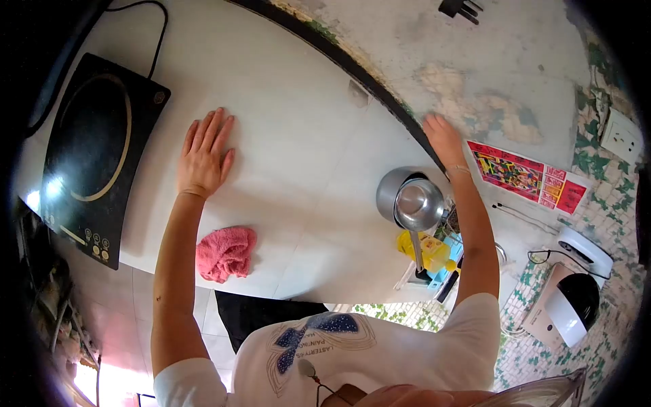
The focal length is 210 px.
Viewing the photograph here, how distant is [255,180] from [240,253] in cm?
14.9

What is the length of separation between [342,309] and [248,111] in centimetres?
187.5

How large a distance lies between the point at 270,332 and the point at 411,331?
24.2 centimetres

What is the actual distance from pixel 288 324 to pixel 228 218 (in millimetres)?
242

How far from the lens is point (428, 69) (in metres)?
0.266

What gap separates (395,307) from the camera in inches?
58.22

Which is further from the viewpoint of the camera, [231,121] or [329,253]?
[329,253]

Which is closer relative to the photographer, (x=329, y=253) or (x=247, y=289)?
(x=247, y=289)

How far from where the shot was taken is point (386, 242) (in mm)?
808

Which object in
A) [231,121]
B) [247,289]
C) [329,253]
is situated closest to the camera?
[231,121]

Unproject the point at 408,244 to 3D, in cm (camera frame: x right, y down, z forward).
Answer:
(24.9, 9.6, 67.3)

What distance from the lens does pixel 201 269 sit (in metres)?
0.368

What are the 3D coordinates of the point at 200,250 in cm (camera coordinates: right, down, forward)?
(-27.0, 6.8, 35.5)

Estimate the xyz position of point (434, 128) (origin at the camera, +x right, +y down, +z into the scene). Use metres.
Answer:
(0.215, -0.190, 0.386)

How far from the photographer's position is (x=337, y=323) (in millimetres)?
268

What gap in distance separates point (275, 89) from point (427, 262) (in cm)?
60.8

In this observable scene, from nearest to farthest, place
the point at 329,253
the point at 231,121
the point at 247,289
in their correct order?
the point at 231,121
the point at 247,289
the point at 329,253

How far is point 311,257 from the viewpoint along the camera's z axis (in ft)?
1.759

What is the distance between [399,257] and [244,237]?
0.800 metres

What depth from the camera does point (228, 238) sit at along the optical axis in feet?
1.247

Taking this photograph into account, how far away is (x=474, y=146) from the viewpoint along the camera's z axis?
424 millimetres

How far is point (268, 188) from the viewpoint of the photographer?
0.410 metres
